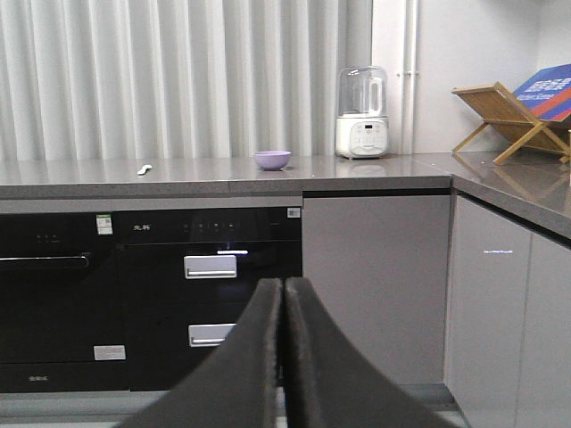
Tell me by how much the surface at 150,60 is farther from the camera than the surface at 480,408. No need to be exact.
My estimate is 0.6 metres.

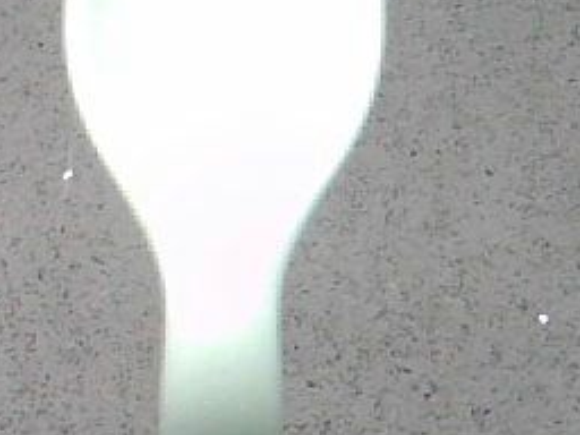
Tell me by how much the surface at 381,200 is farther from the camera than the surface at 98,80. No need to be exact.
My estimate is 0.4 metres.

